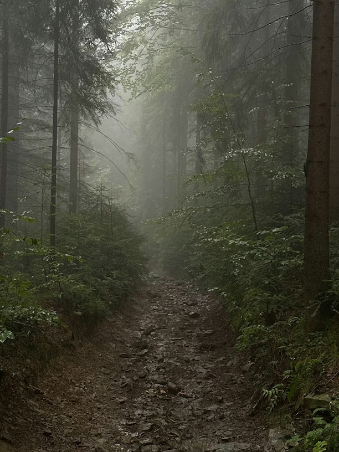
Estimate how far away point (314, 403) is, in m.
4.348
